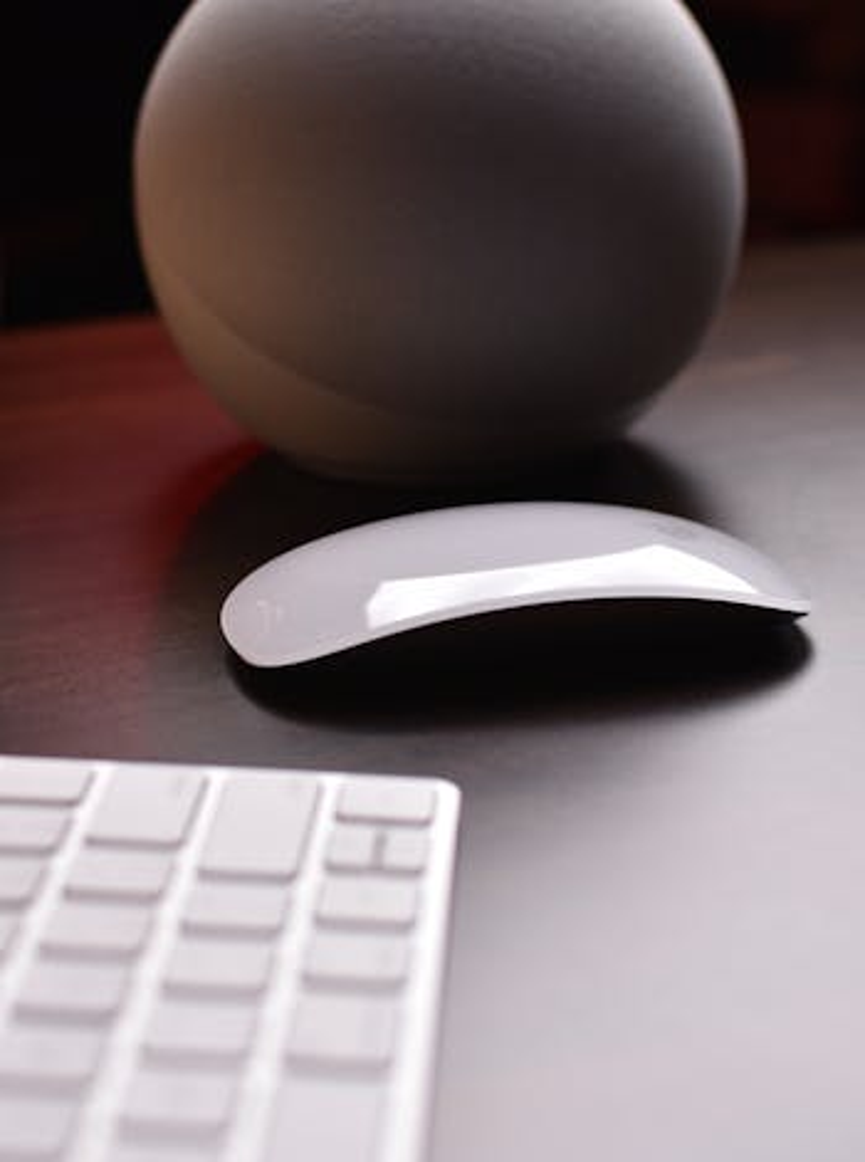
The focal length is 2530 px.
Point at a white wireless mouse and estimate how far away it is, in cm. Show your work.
Location: (488, 572)
Edge pixels: (226, 602), (764, 557)
Apparent span = sqrt((764 - 226)**2 + (602 - 557)**2) = 540 px
Physical span ~ 10.4 cm
Distance = focal length * physical span / apparent span = 2530 * 10.4 / 540 = 48.7 cm
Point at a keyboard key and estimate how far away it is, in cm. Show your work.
Location: (260, 826)
Edge pixels: (213, 873), (310, 780)
Apparent span = sqrt((310 - 213)**2 + (873 - 780)**2) = 134 px
Physical span ~ 2.2 cm
Distance = focal length * physical span / apparent span = 2530 * 2.2 / 134 = 41.5 cm
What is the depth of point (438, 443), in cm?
56.6
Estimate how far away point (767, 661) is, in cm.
48.7
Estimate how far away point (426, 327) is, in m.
0.55
